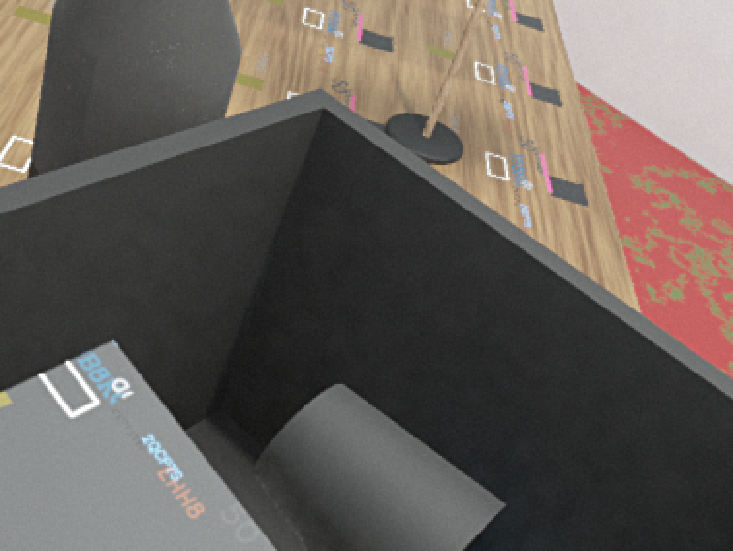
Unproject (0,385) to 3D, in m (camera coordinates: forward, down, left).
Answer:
(0.428, 0.046, 0.153)

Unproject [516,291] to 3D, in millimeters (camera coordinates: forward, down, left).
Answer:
(467, 7, -68)

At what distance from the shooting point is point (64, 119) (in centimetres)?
46.7

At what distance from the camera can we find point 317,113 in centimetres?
49.8

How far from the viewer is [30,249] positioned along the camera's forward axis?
38.8cm

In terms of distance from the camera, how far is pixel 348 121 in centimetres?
49.6

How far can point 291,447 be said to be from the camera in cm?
43.2

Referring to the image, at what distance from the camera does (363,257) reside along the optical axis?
515mm

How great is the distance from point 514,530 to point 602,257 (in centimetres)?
44.7

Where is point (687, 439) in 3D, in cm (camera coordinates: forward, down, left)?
(43.9, 6.9, -13.6)

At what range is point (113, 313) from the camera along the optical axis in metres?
0.463

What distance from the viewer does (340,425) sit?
43.4 cm

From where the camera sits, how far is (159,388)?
54.5 cm

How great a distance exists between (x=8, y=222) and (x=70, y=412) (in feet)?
0.370
